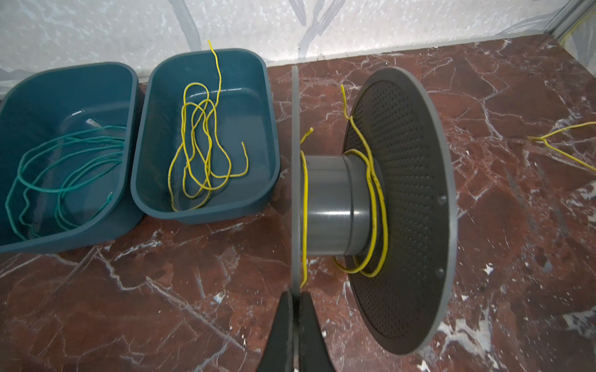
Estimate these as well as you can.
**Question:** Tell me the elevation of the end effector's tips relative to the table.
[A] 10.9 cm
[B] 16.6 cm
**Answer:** B

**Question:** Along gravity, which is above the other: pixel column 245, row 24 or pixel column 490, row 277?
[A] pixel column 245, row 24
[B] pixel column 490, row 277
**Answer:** A

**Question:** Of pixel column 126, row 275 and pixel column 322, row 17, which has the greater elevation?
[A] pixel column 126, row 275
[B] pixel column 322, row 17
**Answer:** B

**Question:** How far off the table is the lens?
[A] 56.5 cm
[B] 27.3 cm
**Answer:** B

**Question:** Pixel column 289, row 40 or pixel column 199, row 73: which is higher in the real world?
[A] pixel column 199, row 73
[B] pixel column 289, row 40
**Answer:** A

